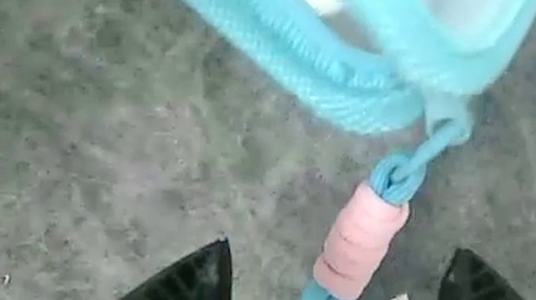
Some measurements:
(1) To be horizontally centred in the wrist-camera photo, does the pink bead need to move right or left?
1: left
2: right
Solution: 1
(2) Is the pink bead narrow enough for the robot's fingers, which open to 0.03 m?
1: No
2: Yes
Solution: 2
